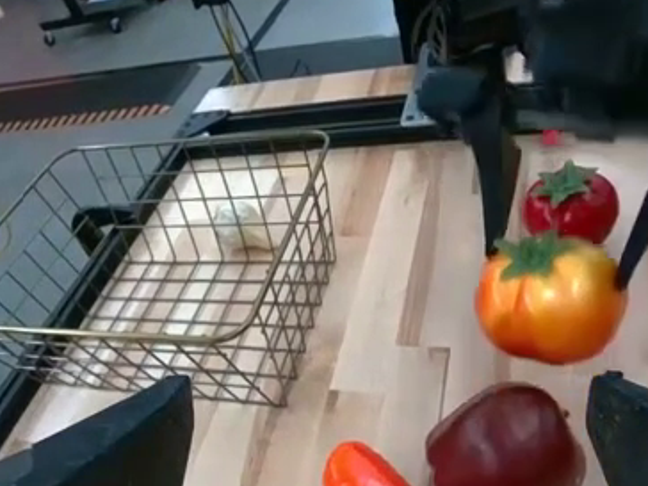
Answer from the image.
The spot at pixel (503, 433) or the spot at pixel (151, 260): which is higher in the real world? spot at pixel (503, 433)
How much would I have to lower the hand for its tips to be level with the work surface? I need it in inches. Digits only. 10.5
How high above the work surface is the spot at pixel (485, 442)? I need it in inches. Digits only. 2.6
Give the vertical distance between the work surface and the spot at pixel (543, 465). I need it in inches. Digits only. 2.4
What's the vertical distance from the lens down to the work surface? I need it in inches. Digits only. 14.1
